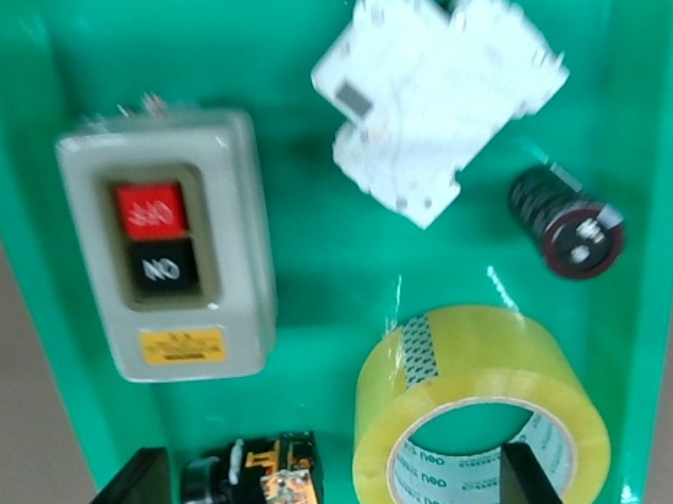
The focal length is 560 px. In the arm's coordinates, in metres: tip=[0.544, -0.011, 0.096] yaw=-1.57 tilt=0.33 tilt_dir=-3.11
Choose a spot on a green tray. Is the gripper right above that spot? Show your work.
Green tray: at (65, 6)
Spot straight below the gripper: (346, 289)
Offset right in the picture ~ -0.099 m
Offset up in the picture ~ 0.123 m
Picture right, in the arm's axes = (cos(yaw), sin(yaw)) = (cos(-1.57), sin(-1.57)) = (0.001, -1.000)
Picture up, in the arm's axes = (-sin(yaw), cos(yaw)) = (1.000, 0.001)
Move = offset right * picture right + offset up * picture up = -0.099 * (0.001, -1.000) + 0.123 * (1.000, 0.001) = (0.123, 0.099) m
New position = tip + move = (0.544, -0.011) + (0.123, 0.099) = (0.667, 0.088) m
Distance to move = sqrt(0.123**2 + 0.099**2) = 0.158 m
Lined up (within 0.02 m)? 0.158 >= 0.02, so no
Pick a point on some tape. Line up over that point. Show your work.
Tape: at (465, 360)
Spot straight below the gripper: (346, 289)
Offset right in the picture ~ 0.049 m
Offset up in the picture ~ -0.014 m
Picture right, in the arm's axes = (cos(yaw), sin(yaw)) = (cos(-1.57), sin(-1.57)) = (0.001, -1.000)
Picture up, in the arm's axes = (-sin(yaw), cos(yaw)) = (1.000, 0.001)
Move = offset right * picture right + offset up * picture up = 0.049 * (0.001, -1.000) + (-0.014) * (1.000, 0.001) = (-0.014, -0.049) m
New position = tip + move = (0.544, -0.011) + (-0.014, -0.049) = (0.530, -0.060) m
Distance to move = sqrt((-0.014)**2 + (-0.049)**2) = 0.051 m
Lined up before the move (within 0.02 m)? 0.051 >= 0.02, so no
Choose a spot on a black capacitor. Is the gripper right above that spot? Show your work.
Black capacitor: at (578, 230)
Spot straight below the gripper: (346, 289)
Offset right in the picture ~ 0.084 m
Offset up in the picture ~ 0.048 m
Picture right, in the arm's axes = (cos(yaw), sin(yaw)) = (cos(-1.57), sin(-1.57)) = (0.001, -1.000)
Picture up, in the arm's axes = (-sin(yaw), cos(yaw)) = (1.000, 0.001)
Move = offset right * picture right + offset up * picture up = 0.084 * (0.001, -1.000) + 0.048 * (1.000, 0.001) = (0.048, -0.084) m
New position = tip + move = (0.544, -0.011) + (0.048, -0.084) = (0.592, -0.095) m
Distance to move = sqrt(0.048**2 + (-0.084)**2) = 0.097 m
Lined up (within 0.02 m)? 0.097 >= 0.02, so no
